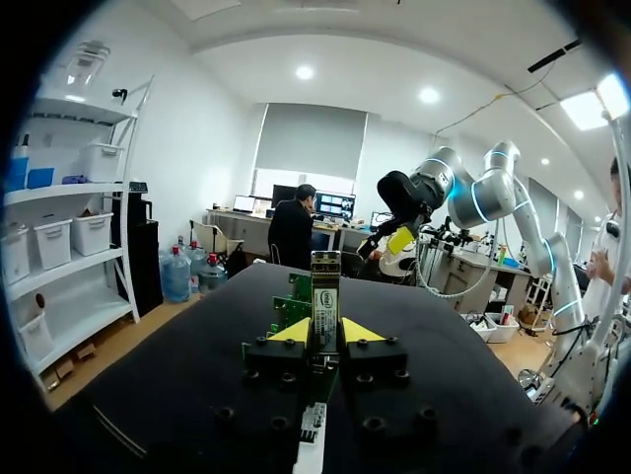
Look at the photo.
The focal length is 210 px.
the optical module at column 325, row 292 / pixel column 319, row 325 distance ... 0.02 m
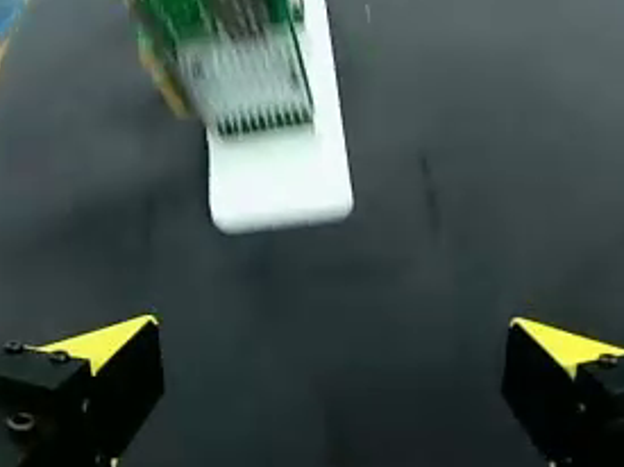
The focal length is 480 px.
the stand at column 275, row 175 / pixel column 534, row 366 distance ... 0.19 m
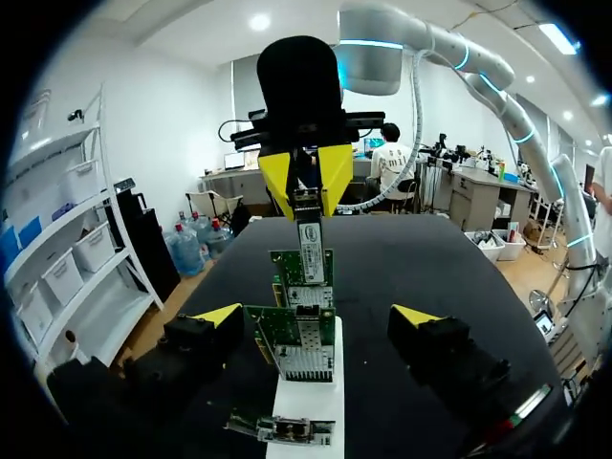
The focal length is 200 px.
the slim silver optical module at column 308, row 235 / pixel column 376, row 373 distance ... 0.21 m
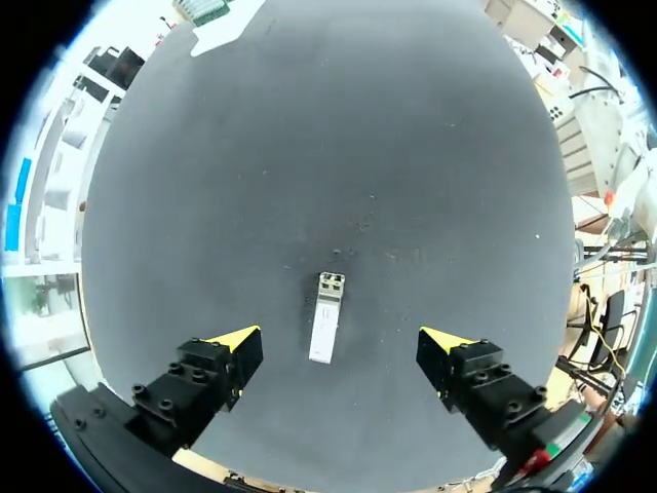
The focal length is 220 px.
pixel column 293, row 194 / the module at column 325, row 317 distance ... 0.08 m
